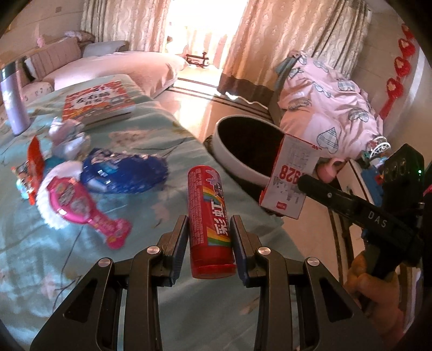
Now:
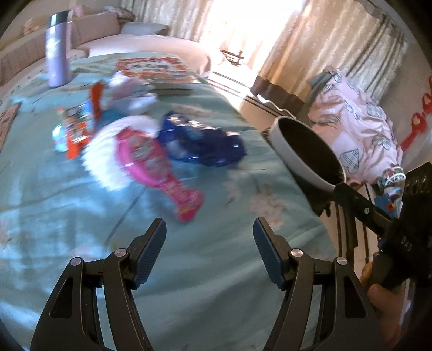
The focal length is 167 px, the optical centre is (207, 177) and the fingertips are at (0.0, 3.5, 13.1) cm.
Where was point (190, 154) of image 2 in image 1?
[110, 187]
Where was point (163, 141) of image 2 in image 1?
[85, 181]
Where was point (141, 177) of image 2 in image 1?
[69, 218]
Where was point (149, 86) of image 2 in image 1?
[80, 126]
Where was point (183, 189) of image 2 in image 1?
[108, 221]
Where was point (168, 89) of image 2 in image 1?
[106, 119]
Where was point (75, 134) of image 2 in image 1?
[27, 187]
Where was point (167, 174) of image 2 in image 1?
[89, 211]
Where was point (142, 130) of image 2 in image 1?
[67, 176]
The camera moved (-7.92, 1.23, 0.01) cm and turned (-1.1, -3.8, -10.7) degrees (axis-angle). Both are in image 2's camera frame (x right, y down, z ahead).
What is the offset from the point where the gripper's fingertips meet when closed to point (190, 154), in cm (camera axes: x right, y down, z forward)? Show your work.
In image 1: (110, 187)
Lens distortion: too large to triangulate
Depth ~ 16.9 cm
Right of the camera = (x - centre x) * depth / focal length = (190 - 207) * 16.9 / 167 = -1.7 cm
Down from the camera = (y - centre y) * depth / focal length = (154 - 177) * 16.9 / 167 = -2.3 cm
From the fingertips = (right, down, depth) - fingertips = (-1.7, -2.3, 16.9) - (0.0, 3.5, 13.1) = (-1.7, -5.8, 3.8) cm
Is that point where the fingertips would close? no
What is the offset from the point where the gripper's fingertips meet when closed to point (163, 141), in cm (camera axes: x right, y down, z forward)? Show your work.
In image 1: (85, 181)
Lens distortion: too large to triangulate
Depth ~ 15.3 cm
Right of the camera ~ -4.2 cm
Down from the camera ~ -3.4 cm
From the fingertips = (right, down, depth) - fingertips = (-4.2, -3.4, 15.3) - (0.0, 3.5, 13.1) = (-4.2, -6.9, 2.2) cm
Is that point where the fingertips would close? no
